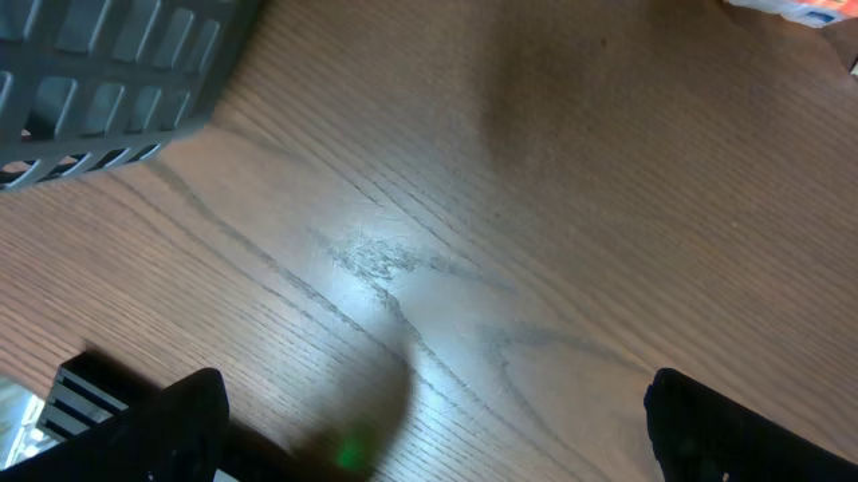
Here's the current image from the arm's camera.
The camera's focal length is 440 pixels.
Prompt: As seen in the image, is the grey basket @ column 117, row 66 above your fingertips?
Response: yes

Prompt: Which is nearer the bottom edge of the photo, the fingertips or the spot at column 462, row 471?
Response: the spot at column 462, row 471

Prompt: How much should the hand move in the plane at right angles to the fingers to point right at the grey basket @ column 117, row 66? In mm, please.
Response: left by 115 mm, up by 61 mm

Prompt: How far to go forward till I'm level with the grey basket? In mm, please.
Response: 99 mm

